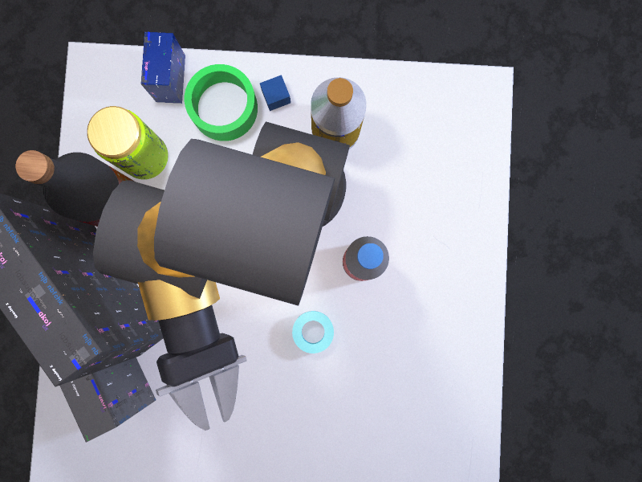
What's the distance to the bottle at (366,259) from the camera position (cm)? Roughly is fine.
Roughly 76 centimetres
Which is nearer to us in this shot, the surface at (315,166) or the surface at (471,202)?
The surface at (315,166)
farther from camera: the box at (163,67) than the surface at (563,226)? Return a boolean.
False
